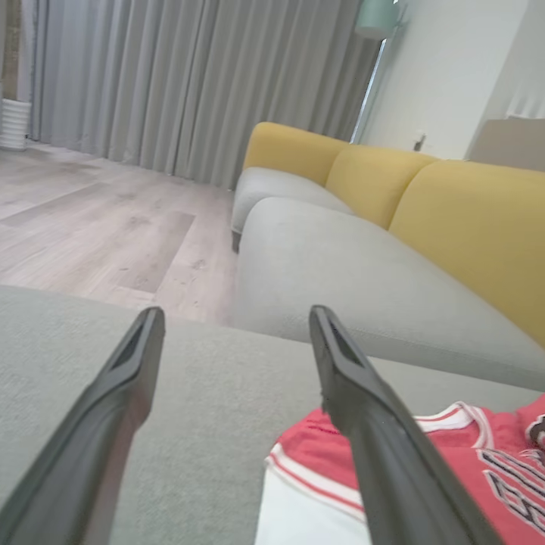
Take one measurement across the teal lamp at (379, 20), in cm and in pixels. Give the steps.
True size ≈ 29.2 cm
Endpoints: (356, 20), (398, 20)
Size in pixels = 398 - 356 = 42 px
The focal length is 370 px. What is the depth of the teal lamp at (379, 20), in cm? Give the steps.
Distance from the camera = focal length · true size / size in pixels = 370 · 29.2 / 42 = 257.2 cm
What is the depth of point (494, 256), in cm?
94.7
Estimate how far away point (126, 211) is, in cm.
205.0
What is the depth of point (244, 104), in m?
3.322
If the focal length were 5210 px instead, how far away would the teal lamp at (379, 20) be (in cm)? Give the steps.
Distance from the camera = focal length · true size / size in pixels = 5210 · 29.2 / 42 = 3622.2 cm
